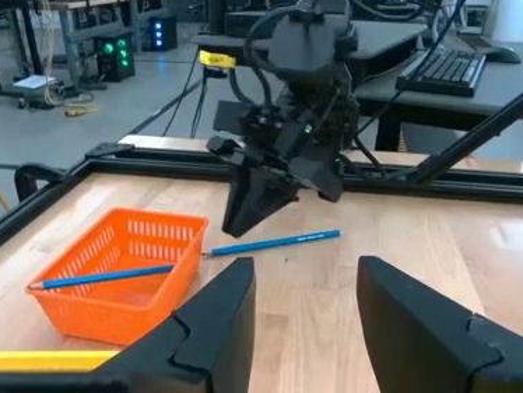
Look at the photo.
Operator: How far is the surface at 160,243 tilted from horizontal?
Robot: 77°.
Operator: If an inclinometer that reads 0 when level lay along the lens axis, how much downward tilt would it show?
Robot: 28°.
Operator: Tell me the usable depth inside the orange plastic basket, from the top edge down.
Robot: 55 mm.
